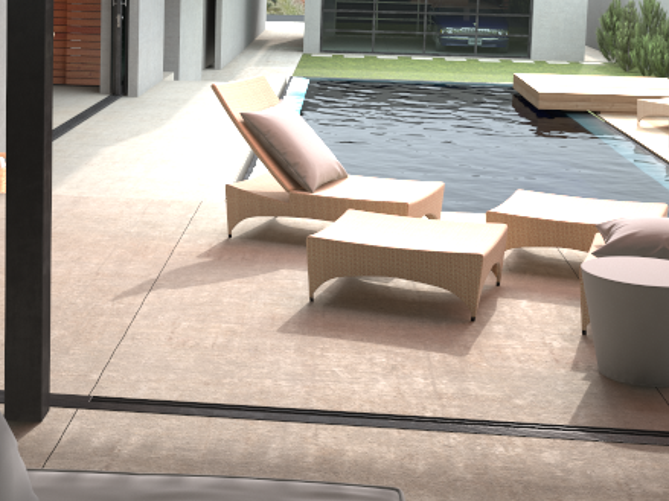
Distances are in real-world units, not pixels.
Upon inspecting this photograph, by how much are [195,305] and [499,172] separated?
622 centimetres

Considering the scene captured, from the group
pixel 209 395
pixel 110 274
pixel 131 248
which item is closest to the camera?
pixel 209 395

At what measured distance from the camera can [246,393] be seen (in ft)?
15.7

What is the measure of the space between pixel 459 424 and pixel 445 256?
138cm

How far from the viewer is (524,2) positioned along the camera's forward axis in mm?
33132

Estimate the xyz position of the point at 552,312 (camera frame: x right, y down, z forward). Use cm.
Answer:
(94, 26, 608)

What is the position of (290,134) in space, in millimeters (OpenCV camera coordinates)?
(-236, -620, 7228)

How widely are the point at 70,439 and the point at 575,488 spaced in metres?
1.51

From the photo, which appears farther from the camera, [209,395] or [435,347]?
[435,347]

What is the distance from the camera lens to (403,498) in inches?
115

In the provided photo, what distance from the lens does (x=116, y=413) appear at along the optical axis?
4.47 metres

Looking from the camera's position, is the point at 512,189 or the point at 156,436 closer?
the point at 156,436

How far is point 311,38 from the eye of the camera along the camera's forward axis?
33210 mm

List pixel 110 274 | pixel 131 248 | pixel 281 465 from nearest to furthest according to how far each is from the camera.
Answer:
pixel 281 465, pixel 110 274, pixel 131 248

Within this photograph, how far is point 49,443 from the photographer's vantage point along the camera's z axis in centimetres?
417

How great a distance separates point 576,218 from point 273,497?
4.20 m

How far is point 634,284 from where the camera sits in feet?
16.4

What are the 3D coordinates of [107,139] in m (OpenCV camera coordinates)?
(-2.17, -1.06, 12.77)

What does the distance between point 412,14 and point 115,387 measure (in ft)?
96.0

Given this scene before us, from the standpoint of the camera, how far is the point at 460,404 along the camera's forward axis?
4.82 m

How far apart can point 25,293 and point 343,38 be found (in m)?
29.6

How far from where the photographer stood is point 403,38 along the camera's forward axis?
33.3 m

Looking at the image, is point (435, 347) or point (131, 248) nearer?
point (435, 347)
